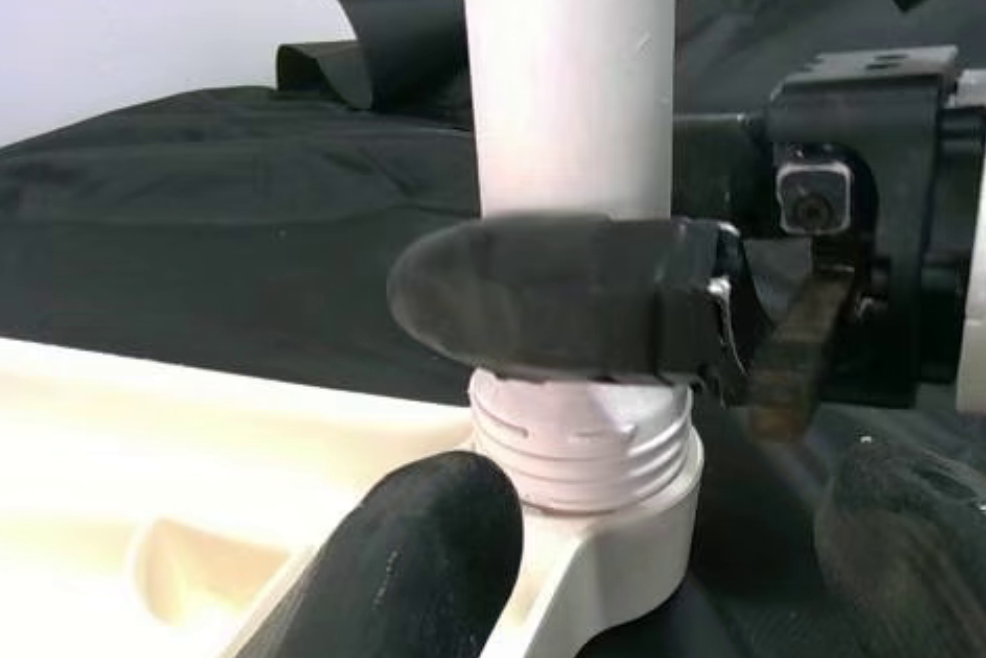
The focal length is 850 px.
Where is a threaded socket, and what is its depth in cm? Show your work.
Pixel: (581, 466)
Edges: (477, 440), (689, 456)
Size in the image = √((689 − 477)² + (456 − 440)²) = 213 px
Physical size ≈ 5.1 cm
Depth = focal length × physical size ÷ size in the image = 850 × 5.1 ÷ 213 = 20.4 cm
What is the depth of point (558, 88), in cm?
14.4
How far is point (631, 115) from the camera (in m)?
0.148
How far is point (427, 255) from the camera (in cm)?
15.0
